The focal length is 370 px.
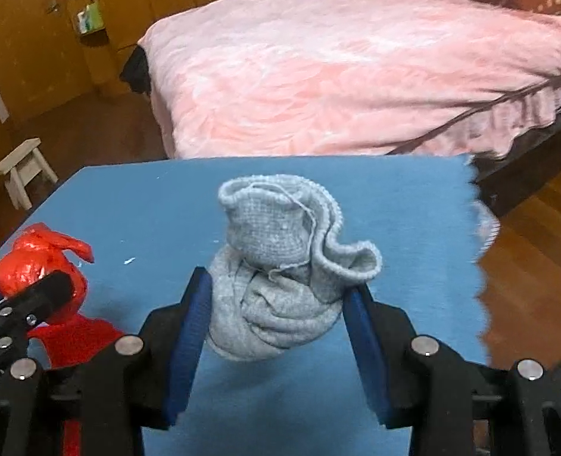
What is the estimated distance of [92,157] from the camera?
185.7 centimetres

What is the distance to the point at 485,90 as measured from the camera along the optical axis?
66.6 centimetres

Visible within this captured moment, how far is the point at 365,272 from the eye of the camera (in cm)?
11.2

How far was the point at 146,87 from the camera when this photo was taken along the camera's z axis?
1683mm

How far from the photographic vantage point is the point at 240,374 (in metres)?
0.249

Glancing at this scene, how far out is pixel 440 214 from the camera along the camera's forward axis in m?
0.330

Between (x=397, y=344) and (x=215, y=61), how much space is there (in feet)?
2.377

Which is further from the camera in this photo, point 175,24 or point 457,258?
point 175,24

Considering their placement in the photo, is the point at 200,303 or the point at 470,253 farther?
the point at 470,253

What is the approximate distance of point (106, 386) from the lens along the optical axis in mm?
67

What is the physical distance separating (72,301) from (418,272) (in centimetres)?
25.3

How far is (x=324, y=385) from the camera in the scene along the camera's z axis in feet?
0.762

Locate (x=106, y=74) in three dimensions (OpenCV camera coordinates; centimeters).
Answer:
(-154.2, -131.5, 275.3)

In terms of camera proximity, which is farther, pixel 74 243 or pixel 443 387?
pixel 74 243

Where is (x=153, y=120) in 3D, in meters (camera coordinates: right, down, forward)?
(-0.786, -0.650, 2.093)

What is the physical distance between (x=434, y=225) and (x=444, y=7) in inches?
43.93

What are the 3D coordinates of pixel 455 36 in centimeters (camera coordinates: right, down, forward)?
(42.5, -44.8, 71.6)

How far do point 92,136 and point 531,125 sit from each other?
7.812ft

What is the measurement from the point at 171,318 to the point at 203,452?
0.168 m

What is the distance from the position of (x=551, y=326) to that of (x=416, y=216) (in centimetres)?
65.6

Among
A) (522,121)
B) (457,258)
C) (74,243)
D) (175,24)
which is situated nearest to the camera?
(74,243)

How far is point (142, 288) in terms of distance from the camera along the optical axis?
32.9cm

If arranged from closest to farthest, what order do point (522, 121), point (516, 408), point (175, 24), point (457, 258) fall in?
1. point (516, 408)
2. point (457, 258)
3. point (522, 121)
4. point (175, 24)
